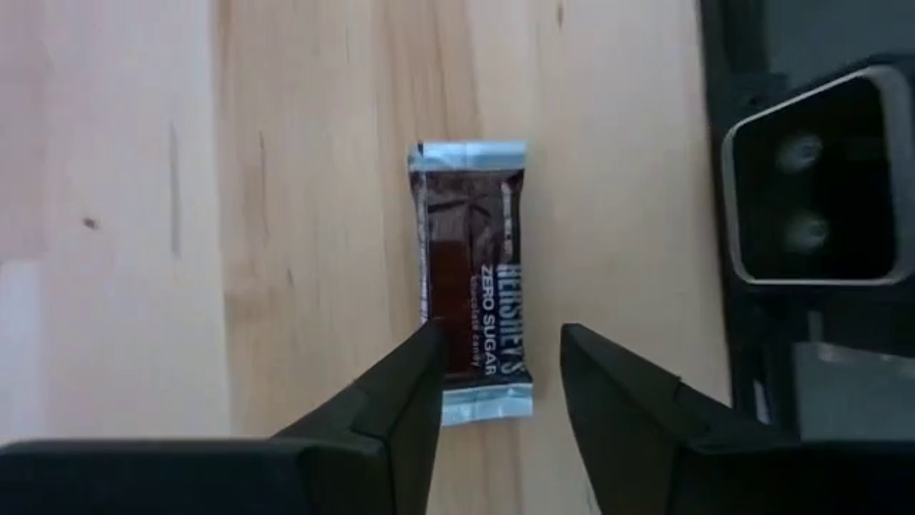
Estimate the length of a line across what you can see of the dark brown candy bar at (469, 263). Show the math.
Real size ≈ 7.4 cm
Edges: (466, 142), (474, 419)
Apparent size = √((474 − 466)² + (419 − 142)²) = 277 px
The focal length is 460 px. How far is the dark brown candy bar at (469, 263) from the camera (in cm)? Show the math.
Depth = focal length × real size ÷ apparent size = 460 × 7.4 ÷ 277 = 12.3 cm
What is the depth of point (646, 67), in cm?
13.5
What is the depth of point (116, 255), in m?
0.121
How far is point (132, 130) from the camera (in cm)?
12.2
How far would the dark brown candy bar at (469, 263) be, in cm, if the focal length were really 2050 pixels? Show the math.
Depth = focal length × real size ÷ apparent size = 2050 × 7.4 ÷ 277 = 54.8 cm
